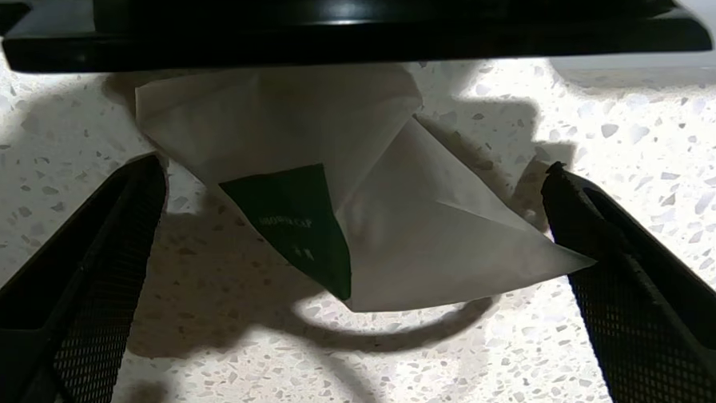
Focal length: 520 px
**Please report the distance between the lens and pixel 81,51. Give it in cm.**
It's about 6.3 centimetres away.

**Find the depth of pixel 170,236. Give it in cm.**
14.0 centimetres.

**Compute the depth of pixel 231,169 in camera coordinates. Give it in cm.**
I'd estimate 10.3 centimetres.

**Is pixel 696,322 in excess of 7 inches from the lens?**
No

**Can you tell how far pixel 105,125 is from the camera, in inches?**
Pixel 105,125 sits about 4.7 inches away.

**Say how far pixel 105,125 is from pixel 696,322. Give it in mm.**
About 127 millimetres, straight-line.

